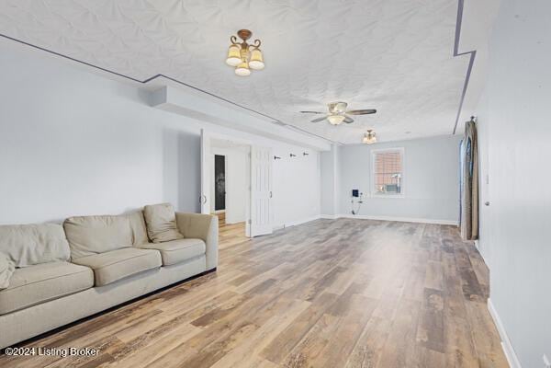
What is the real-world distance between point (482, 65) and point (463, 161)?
8.09 feet

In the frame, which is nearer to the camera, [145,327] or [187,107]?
[145,327]

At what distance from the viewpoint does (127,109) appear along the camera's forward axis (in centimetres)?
377

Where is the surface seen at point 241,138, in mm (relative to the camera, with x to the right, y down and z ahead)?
(-737, -973, 5613)

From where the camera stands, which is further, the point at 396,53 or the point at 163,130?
the point at 163,130

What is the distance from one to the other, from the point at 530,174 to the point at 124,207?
4.26 metres

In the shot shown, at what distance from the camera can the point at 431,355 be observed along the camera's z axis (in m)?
1.92

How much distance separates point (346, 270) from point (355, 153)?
6.16m

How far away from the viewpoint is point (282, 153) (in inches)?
290

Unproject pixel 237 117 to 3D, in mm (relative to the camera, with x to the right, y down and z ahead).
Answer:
(-732, -1278, 5035)

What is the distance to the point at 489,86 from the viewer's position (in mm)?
2533

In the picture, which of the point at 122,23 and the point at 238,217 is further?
the point at 238,217

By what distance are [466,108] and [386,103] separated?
5.02 ft

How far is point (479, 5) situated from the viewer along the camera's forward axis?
2.05 metres

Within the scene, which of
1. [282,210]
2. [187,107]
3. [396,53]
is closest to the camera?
[396,53]

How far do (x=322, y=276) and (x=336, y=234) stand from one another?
299 centimetres

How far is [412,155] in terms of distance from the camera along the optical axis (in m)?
8.22

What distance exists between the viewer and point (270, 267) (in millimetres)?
3926

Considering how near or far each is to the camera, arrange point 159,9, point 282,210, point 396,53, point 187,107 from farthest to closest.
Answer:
point 282,210, point 187,107, point 396,53, point 159,9

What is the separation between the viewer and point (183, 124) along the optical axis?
4.54 m

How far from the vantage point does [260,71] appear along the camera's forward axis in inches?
132

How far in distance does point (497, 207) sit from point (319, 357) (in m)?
1.99

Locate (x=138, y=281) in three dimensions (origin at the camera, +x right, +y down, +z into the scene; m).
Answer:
(-1.48, 1.05, 2.82)
